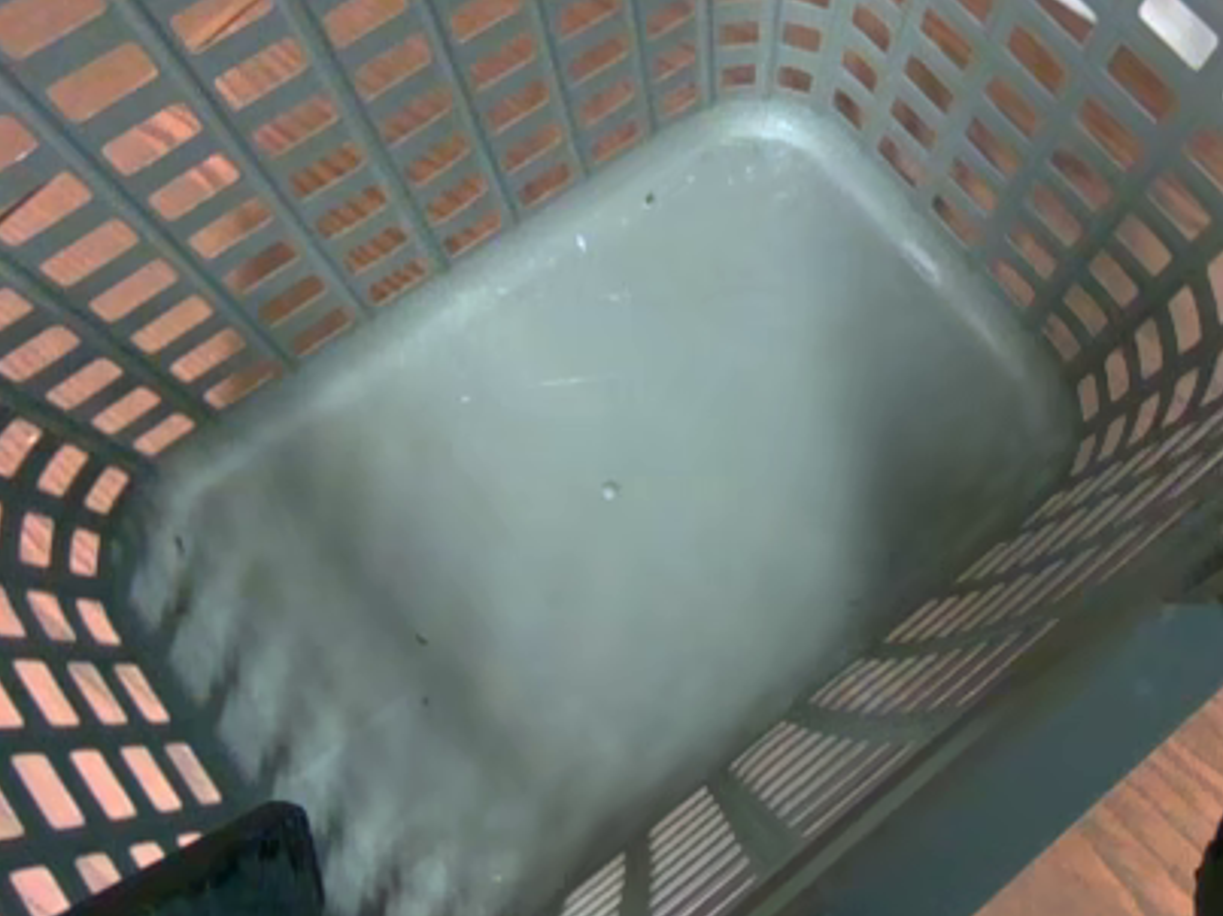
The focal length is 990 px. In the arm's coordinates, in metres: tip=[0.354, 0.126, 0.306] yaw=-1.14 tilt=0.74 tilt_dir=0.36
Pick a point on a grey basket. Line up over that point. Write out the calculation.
Grey basket: at (584, 586)
Going straight down, the gripper lands at: (700, 819)
Offset right in the picture ≈ -0.047 m
Offset up in the picture ≈ 0.088 m
Picture right, in the arm's axes = (cos(yaw), sin(yaw)) = (cos(-1.14), sin(-1.14)) = (0.418, -0.909)
Picture up, in the arm's axes = (-sin(yaw), cos(yaw)) = (0.909, 0.418)
Move = offset right · picture right + offset up · picture up = -0.047 · (0.418, -0.909) + 0.088 · (0.909, 0.418) = (0.060, 0.080) m
New position = tip + move = (0.354, 0.126) + (0.060, 0.080) = (0.414, 0.206) m
Length of the move = √(0.060² + 0.080²) = 0.100 m
Lined up already (within 0.02 m)? 0.100 ≥ 0.02, so no
